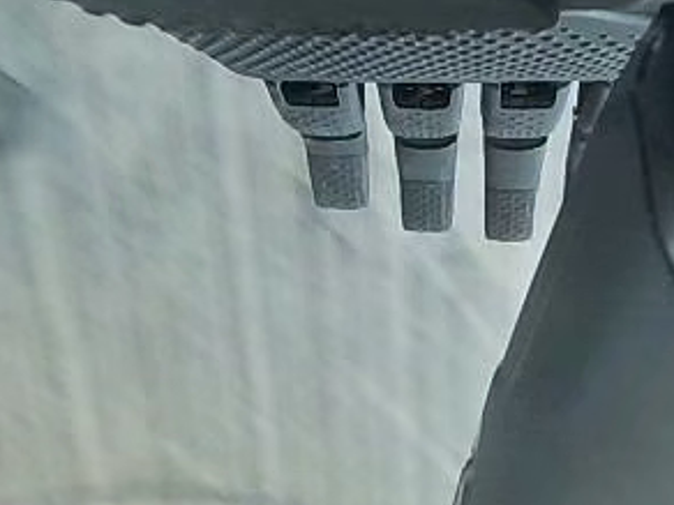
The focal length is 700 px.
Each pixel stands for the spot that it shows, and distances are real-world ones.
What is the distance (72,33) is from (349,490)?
0.521 m

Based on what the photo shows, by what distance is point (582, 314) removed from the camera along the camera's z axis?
6.4cm

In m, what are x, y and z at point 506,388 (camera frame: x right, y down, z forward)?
(0.019, 0.016, 0.078)

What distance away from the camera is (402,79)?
0.390 feet

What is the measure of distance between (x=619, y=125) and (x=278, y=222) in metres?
0.604

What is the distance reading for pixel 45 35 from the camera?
55.8 centimetres

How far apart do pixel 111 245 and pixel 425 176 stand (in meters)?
0.479

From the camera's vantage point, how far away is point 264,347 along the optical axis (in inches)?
27.44

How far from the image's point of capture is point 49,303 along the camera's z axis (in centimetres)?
62.5

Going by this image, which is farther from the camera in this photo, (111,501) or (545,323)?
(111,501)

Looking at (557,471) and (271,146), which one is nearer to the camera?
(557,471)

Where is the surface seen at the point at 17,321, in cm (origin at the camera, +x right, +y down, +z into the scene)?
(-24.8, 5.3, 62.3)

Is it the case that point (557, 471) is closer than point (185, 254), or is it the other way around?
point (557, 471)

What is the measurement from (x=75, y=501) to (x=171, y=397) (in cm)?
11.8

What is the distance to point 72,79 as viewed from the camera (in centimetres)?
57.4

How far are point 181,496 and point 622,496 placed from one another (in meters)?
0.706

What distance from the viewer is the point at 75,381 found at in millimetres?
653

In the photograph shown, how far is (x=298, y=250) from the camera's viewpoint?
673 mm

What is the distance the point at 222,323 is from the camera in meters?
0.676

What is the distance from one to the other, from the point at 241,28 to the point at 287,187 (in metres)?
0.584

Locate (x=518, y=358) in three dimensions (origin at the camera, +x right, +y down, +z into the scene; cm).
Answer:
(2.0, 1.2, 7.6)
